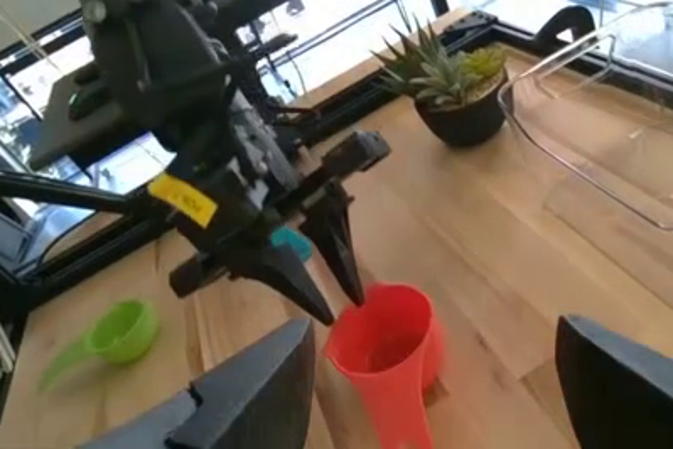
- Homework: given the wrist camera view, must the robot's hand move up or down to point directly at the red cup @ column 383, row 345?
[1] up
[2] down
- [2] down
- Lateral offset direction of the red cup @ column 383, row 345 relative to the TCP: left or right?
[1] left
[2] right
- [1] left
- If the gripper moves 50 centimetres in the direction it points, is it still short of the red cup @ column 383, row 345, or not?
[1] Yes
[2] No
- [2] No
